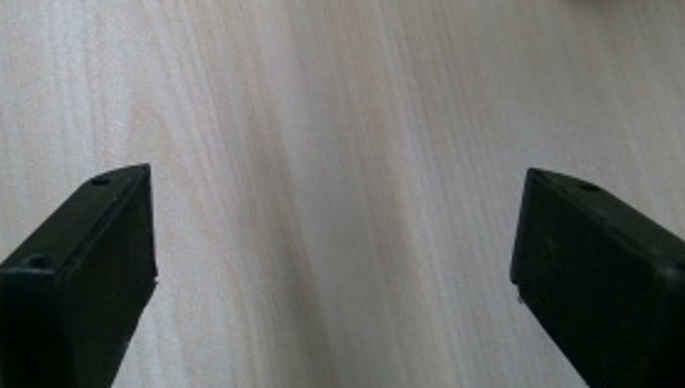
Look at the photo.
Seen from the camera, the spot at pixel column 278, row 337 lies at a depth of 14.9 centimeters.
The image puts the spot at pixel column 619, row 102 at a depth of 15.6 centimeters.
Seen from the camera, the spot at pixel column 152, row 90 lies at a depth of 14.5 centimeters.
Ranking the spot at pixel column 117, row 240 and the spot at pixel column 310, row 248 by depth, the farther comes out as the spot at pixel column 310, row 248.
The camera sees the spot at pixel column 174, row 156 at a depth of 14.6 centimeters.
